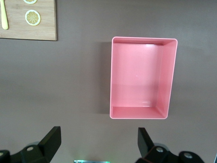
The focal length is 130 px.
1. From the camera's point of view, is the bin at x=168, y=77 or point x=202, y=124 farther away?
Point x=202, y=124
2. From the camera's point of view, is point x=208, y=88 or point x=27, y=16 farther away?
Point x=208, y=88
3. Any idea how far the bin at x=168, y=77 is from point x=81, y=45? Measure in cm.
Approximately 39.0 centimeters
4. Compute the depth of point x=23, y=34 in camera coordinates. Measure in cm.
Approximately 54.1 centimeters
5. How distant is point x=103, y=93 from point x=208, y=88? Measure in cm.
Approximately 49.9 centimeters
